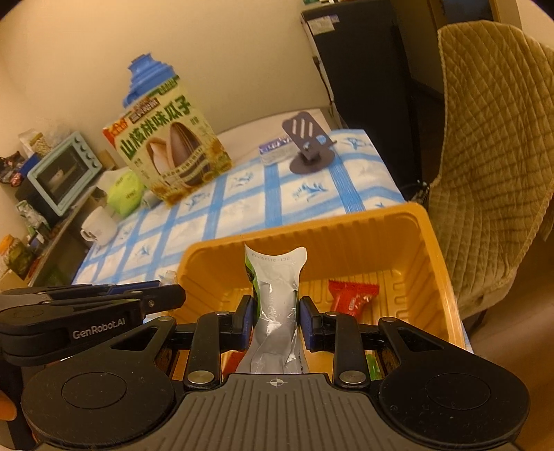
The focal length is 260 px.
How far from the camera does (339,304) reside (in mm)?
227

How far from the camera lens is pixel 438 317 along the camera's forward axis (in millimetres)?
156

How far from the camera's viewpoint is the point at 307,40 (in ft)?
2.79

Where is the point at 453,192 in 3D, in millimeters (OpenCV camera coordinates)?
(551, -149, 666)

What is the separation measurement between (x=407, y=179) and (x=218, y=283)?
0.92m

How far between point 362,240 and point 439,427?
0.22m

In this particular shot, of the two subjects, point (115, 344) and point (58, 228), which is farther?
point (58, 228)

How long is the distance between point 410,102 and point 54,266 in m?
1.87

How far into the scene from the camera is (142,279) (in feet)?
1.39

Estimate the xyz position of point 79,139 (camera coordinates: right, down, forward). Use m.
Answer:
(-1.111, -0.565, 1.065)

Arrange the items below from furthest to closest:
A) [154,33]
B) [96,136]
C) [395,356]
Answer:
[96,136] > [154,33] > [395,356]

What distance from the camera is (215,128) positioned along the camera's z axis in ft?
3.76

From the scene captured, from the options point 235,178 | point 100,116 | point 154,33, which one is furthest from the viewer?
point 100,116

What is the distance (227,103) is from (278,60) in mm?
307

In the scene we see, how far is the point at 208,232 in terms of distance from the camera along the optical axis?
43.6cm

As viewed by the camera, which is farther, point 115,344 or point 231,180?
point 231,180

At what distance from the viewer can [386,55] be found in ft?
2.05

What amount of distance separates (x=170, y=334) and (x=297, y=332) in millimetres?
68

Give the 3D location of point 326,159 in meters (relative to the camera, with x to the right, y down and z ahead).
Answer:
(0.090, -0.146, 0.451)

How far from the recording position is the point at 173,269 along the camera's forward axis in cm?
40.4

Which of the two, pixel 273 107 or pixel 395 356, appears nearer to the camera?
pixel 395 356

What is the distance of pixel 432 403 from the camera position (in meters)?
0.04

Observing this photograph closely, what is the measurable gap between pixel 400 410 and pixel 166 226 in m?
0.55
